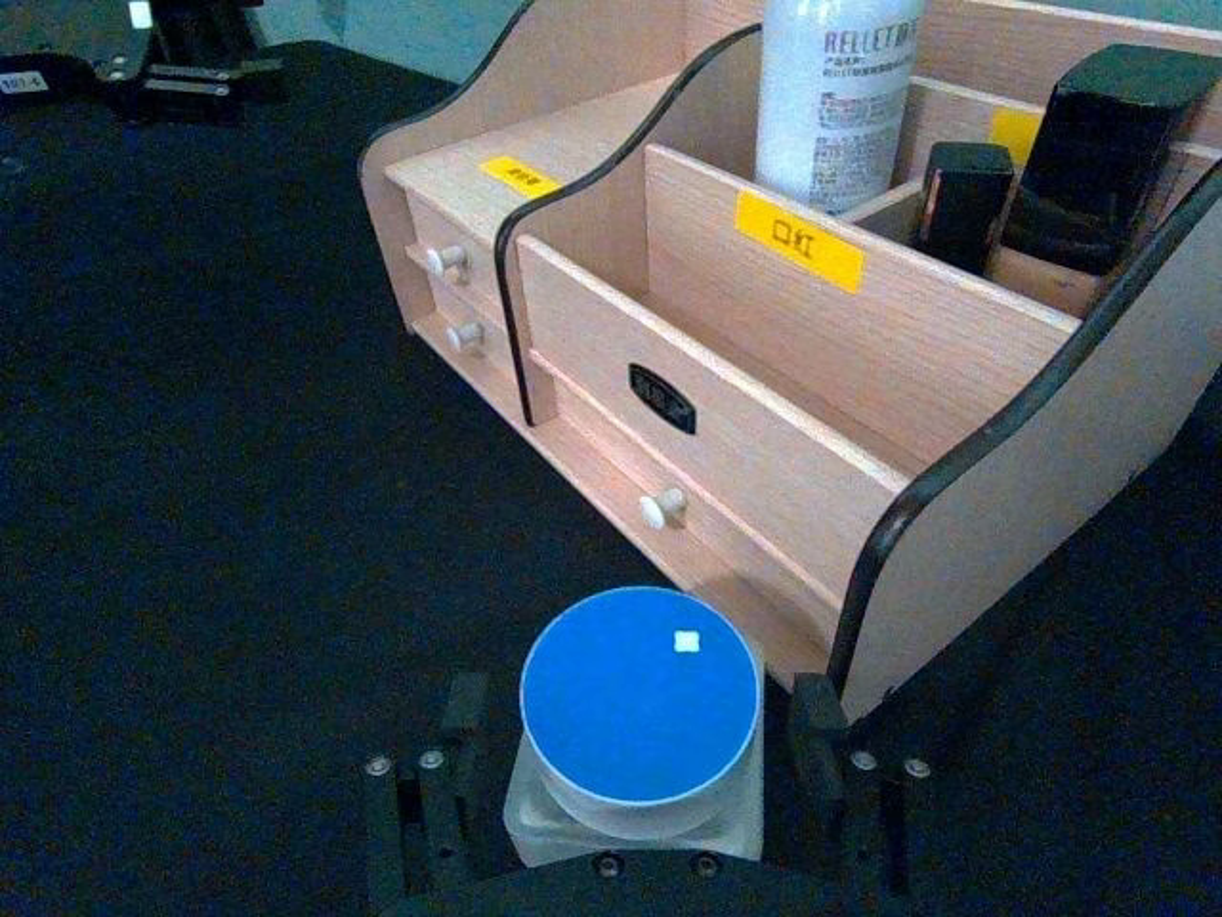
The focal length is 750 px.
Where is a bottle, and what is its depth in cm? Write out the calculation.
Location: (837, 56)
Opposite edges: (761, 100), (904, 108)
Apparent size = √((904 - 761)² + (108 - 100)²) = 143 px
True size ≈ 4.2 cm
Distance from the camera = focal length · true size / apparent size = 750 · 4.2 / 143 = 22.0 cm
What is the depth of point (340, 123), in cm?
61.4
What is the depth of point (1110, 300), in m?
0.160
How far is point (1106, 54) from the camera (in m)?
0.176
